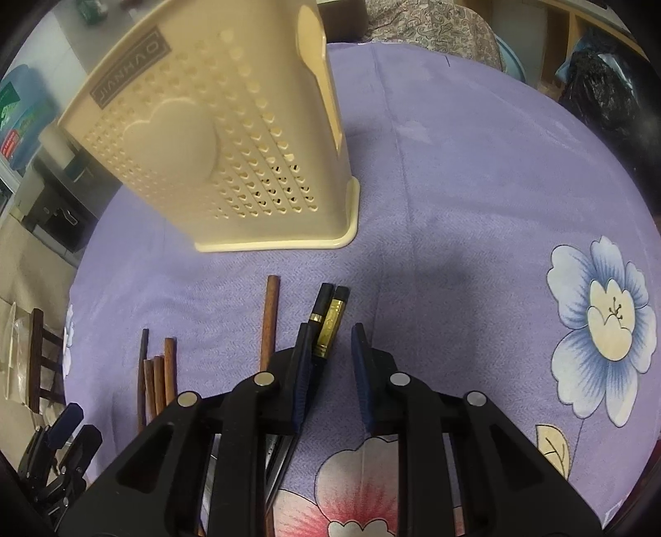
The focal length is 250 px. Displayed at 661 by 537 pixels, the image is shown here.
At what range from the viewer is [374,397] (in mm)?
69

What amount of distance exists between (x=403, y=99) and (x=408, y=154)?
3.84 inches

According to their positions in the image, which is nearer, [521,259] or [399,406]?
[399,406]

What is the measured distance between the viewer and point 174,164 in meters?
0.10

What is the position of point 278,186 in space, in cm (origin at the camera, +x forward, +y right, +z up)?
(11.4, -2.5, 3.8)

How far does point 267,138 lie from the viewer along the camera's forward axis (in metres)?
0.09

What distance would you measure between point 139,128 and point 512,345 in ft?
0.69

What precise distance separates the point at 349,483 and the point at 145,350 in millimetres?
175

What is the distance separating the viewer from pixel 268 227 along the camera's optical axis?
0.15 meters

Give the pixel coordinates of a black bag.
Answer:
(603, 95)

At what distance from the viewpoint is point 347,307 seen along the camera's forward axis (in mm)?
138

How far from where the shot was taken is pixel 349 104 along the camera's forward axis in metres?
0.23

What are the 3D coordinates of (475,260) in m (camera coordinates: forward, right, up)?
(0.131, 0.084, 0.004)

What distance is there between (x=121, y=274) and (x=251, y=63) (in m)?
0.26

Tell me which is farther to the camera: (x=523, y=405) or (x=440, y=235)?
(x=440, y=235)

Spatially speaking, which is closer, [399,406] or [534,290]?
[399,406]

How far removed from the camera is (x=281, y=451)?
0.10 meters

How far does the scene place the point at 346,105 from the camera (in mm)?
232
